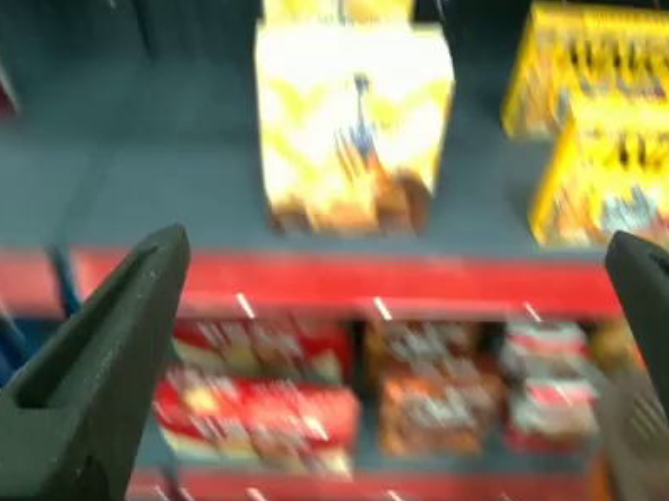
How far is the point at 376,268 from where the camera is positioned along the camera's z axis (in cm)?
40.6

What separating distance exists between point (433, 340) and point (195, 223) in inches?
12.91

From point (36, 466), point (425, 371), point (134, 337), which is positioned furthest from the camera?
point (425, 371)

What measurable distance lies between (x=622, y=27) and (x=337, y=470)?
580 mm

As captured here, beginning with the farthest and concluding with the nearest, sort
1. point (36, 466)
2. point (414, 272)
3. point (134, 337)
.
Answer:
1. point (414, 272)
2. point (134, 337)
3. point (36, 466)

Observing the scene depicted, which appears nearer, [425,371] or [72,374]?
[72,374]

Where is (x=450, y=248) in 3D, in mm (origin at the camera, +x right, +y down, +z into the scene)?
(87, -1, 409)

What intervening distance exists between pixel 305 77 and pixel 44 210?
22.0 centimetres

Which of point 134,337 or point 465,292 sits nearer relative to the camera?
point 134,337

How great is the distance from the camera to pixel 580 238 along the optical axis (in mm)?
421

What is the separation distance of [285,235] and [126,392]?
312 mm

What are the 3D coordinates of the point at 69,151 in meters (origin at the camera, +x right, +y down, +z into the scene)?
(-0.212, -0.079, 0.456)

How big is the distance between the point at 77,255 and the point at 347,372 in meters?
0.380

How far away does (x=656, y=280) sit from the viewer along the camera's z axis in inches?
4.05

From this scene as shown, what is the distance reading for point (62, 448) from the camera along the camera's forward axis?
7.1 cm

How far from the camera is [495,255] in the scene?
408mm

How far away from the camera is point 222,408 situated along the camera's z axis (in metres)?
0.625

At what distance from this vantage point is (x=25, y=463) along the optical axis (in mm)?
68

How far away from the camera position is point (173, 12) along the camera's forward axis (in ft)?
1.783

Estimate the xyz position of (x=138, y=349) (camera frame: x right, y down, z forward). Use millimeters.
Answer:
(-34, 17, 96)

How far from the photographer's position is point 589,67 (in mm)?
473

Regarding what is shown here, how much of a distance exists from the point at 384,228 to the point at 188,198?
0.482 ft

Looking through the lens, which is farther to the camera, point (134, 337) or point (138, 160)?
point (138, 160)
